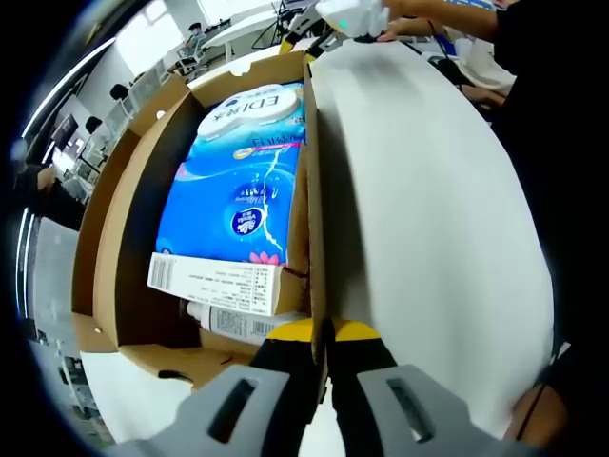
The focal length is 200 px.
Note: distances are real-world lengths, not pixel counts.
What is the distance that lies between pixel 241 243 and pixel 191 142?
0.169 m

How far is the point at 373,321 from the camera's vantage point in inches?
5.65

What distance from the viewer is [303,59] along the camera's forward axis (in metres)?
0.157

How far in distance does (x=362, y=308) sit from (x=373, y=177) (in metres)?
0.121

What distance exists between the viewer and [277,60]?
0.159 meters

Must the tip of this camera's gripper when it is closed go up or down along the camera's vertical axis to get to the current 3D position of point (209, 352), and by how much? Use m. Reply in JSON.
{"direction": "down", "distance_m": 0.056}

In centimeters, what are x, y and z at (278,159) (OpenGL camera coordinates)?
(-2.7, 5.1, -13.4)

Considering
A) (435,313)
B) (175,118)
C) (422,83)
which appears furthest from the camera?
(422,83)

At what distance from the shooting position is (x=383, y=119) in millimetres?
211

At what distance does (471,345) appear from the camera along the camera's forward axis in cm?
11.7

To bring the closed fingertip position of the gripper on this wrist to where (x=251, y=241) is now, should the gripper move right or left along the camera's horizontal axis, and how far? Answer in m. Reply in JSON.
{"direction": "left", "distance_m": 0.037}

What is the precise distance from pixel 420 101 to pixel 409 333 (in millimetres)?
291

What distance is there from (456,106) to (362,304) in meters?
0.311

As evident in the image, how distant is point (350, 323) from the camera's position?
0.314ft

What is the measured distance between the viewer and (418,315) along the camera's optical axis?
0.453 ft

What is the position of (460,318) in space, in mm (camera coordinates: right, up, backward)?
(122, -74, -129)

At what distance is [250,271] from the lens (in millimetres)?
105

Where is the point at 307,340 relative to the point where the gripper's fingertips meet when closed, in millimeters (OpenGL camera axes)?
(-2, 3, 44)

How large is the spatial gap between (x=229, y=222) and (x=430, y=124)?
252 mm

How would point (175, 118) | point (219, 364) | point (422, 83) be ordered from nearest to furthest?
point (219, 364) → point (175, 118) → point (422, 83)

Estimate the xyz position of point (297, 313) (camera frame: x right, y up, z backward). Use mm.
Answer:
(-13, -55, -128)

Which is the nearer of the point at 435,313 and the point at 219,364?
the point at 219,364

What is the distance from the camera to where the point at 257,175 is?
0.131m

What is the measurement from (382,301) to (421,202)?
97mm

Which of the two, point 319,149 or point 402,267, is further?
point 319,149

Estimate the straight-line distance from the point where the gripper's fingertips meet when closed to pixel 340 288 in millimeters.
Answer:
39
